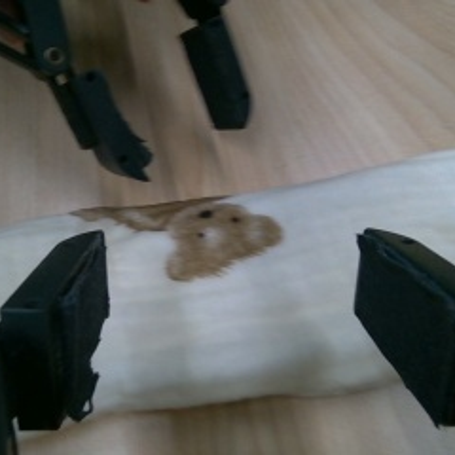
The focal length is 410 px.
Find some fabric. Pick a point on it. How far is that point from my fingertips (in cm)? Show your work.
Where the fingertips would meet: at (229, 251), depth ≈ 11.2 cm
Fabric: at (232, 327), depth ≈ 13.4 cm
Forward = object depth - fingertip depth = 13.4 - 11.2 = 2.2 cm
Right of the fingertips ≈ 0.3 cm
Down from the fingertips ≈ 2.6 cm
Total distance = √(forward² + right² + down²) = √(2.2² + 0.3² + 2.6²) = 3.4 cm
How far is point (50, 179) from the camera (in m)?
0.177
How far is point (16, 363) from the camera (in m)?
0.065
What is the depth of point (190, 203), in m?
0.159
